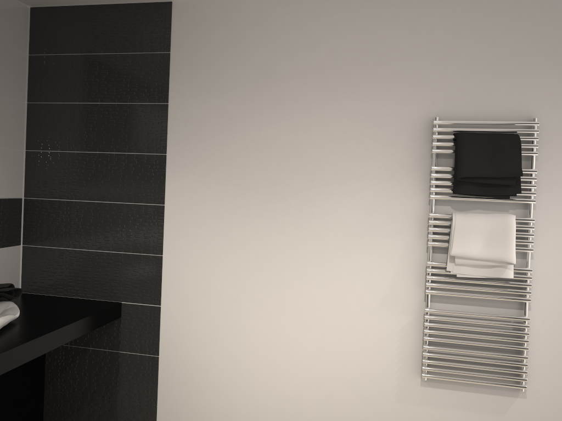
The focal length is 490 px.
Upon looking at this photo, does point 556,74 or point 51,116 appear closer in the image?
point 556,74

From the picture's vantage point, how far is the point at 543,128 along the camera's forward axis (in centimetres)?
229

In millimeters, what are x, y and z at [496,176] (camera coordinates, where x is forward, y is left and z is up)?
(2208, -978, 81)

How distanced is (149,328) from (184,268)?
0.39 metres

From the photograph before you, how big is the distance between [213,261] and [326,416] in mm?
996

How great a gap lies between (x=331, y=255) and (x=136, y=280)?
1098 mm

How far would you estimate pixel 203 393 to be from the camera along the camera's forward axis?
104 inches

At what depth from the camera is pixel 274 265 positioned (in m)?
2.56

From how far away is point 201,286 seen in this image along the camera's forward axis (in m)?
2.64

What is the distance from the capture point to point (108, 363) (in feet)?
9.04

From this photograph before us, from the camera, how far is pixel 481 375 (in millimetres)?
2311

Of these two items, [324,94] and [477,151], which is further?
[324,94]

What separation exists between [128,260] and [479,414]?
198 cm

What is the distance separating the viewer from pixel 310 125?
8.25 feet

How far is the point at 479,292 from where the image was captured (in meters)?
2.35

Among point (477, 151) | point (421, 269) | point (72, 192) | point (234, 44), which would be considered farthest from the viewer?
point (72, 192)

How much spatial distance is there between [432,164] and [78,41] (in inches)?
81.6

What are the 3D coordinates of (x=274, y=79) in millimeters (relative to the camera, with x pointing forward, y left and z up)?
(2552, 33, 606)

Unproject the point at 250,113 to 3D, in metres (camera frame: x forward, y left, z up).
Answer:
(2.58, 0.16, 0.43)

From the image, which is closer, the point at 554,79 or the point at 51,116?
the point at 554,79

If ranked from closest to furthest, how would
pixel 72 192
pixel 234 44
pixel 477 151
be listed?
pixel 477 151
pixel 234 44
pixel 72 192

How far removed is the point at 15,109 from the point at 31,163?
312 millimetres

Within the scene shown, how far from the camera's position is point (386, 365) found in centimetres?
244
